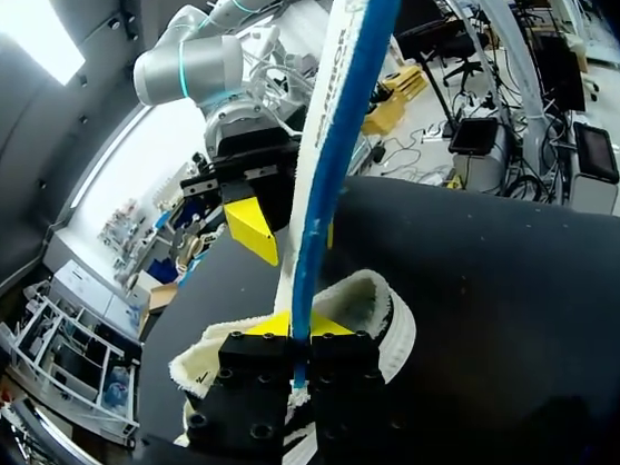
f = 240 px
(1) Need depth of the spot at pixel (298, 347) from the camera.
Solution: 0.1 m
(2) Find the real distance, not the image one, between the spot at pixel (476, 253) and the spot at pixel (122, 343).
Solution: 4.0 m
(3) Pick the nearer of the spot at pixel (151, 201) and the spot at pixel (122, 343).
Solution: the spot at pixel (122, 343)
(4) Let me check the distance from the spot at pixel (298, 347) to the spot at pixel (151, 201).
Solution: 4.8 m
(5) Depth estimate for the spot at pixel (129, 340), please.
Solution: 2.5 m
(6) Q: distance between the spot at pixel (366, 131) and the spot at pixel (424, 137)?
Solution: 0.6 m
